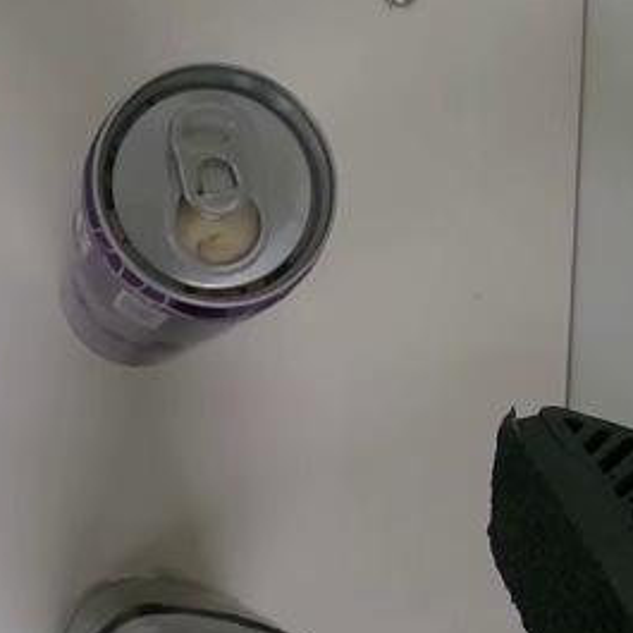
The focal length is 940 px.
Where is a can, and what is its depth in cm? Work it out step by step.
Location: (204, 213)
Edge pixels: (81, 195), (323, 243)
Span in pixels = sqrt((323 - 81)^2 + (243 - 195)^2) = 247 px
True span ≈ 5.4 cm
Distance from the camera = focal length * true span / span in pixels = 940 * 5.4 / 247 = 20.6 cm
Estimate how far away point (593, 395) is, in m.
0.374
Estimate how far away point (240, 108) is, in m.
0.205
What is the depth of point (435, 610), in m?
0.369
